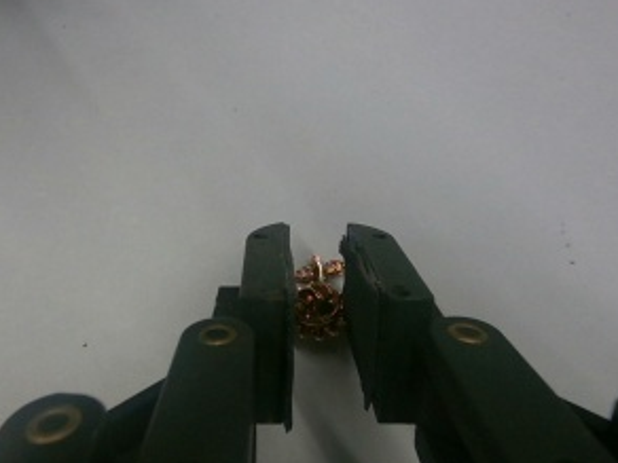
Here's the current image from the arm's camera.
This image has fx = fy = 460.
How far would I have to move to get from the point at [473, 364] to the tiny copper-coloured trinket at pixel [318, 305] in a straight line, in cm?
4 centimetres
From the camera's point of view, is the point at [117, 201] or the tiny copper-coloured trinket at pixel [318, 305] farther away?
the point at [117, 201]
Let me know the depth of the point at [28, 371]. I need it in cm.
10 centimetres
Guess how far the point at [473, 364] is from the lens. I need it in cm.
6 centimetres
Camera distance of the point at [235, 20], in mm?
159 millimetres
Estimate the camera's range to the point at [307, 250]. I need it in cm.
11 centimetres
